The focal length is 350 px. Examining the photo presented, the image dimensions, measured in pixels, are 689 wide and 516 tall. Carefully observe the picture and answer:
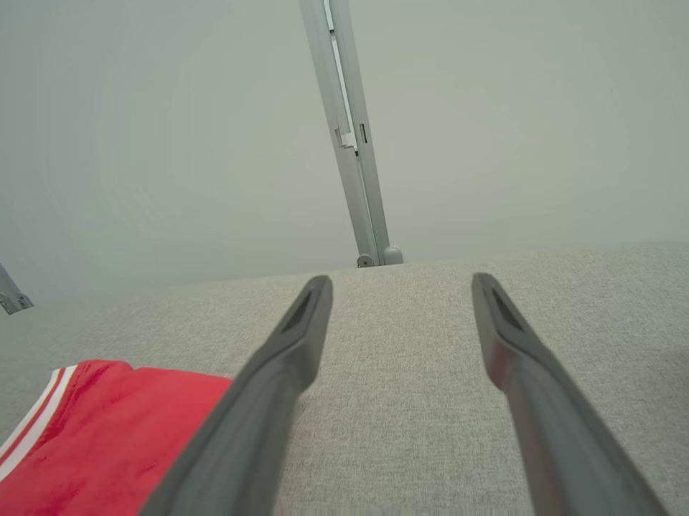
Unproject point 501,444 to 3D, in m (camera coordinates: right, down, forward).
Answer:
(0.096, 0.115, 0.207)

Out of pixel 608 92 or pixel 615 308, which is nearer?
pixel 615 308

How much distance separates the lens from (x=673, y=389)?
0.676ft

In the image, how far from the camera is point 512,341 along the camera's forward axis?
0.258 ft

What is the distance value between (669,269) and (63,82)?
40.67 inches

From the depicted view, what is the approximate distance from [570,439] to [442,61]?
0.65 metres

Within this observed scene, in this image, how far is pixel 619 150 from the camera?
0.57 metres

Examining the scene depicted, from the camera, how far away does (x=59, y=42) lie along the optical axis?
0.70m

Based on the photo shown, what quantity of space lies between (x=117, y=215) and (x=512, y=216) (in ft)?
2.85

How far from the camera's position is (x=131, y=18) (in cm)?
64.8

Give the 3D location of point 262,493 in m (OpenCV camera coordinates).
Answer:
(-0.014, 0.042, 0.064)

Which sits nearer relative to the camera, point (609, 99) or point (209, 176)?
point (609, 99)

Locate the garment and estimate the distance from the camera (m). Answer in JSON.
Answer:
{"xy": [72, 443], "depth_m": 0.256}

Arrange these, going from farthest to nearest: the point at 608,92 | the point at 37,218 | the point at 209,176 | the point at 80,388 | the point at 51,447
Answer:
the point at 37,218 → the point at 209,176 → the point at 608,92 → the point at 80,388 → the point at 51,447

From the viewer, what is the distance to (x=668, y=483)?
16.4cm

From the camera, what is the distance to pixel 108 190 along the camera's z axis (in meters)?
0.83

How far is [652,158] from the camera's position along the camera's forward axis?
1.839 ft

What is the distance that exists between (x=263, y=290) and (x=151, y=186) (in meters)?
0.50
